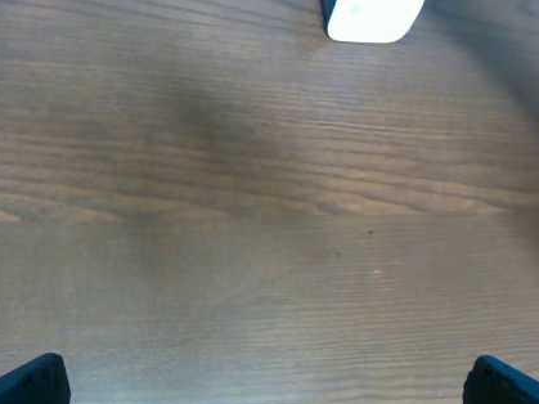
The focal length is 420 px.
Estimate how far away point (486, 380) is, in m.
0.088
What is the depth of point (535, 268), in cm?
41.0
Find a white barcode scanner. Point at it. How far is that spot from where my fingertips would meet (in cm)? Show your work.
Where the fingertips would meet: at (261, 378), depth ≈ 9.5 cm
White barcode scanner: at (365, 19), depth ≈ 40.3 cm
Forward = object depth − fingertip depth = 40.3 − 9.5 = 30.8 cm
Right of the fingertips ≈ 9.9 cm
Down from the fingertips ≈ -23.8 cm
Distance = √(forward² + right² + down²) = √(30.8² + 9.9² + (-23.8)²) = 40.2 cm
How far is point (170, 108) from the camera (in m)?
0.370
